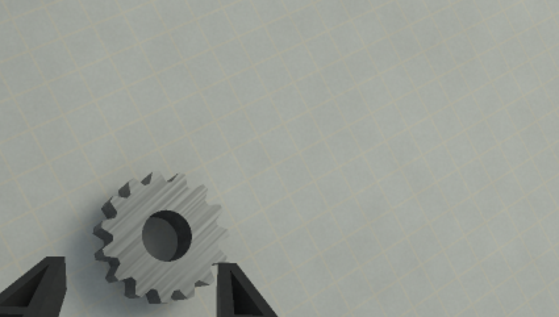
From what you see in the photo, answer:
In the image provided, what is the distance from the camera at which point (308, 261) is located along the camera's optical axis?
0.615 feet

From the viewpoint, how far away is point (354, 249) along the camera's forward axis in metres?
0.19

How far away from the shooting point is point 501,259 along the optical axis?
21.5cm

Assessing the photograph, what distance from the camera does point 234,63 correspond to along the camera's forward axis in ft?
0.63

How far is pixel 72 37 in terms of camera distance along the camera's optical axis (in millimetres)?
173

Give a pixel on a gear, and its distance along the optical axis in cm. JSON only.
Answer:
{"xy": [186, 225], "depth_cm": 16.4}

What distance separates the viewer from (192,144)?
181 mm

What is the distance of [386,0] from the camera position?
0.22m

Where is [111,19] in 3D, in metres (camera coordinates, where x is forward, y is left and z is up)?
(0.179, 0.045, 0.037)

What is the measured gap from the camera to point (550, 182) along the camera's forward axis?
9.06 inches
